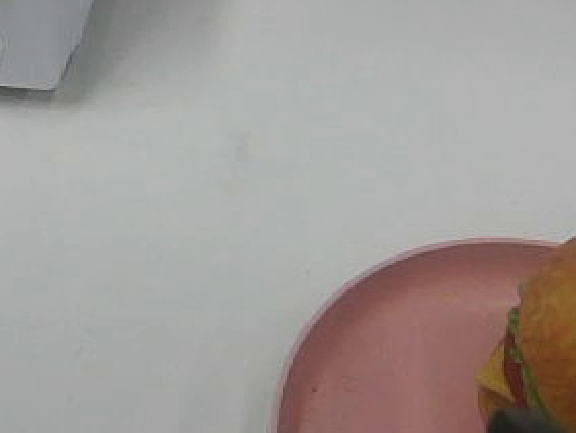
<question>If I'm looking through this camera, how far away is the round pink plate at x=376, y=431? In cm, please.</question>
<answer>roughly 38.6 centimetres</answer>
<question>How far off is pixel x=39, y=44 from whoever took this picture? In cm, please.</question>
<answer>roughly 50.2 centimetres</answer>
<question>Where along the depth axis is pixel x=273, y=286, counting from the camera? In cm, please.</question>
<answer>roughly 44.7 centimetres</answer>
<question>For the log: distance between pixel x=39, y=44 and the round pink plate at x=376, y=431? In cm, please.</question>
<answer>roughly 25.6 centimetres</answer>
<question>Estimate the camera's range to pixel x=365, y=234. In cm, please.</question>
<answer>roughly 47.1 centimetres</answer>
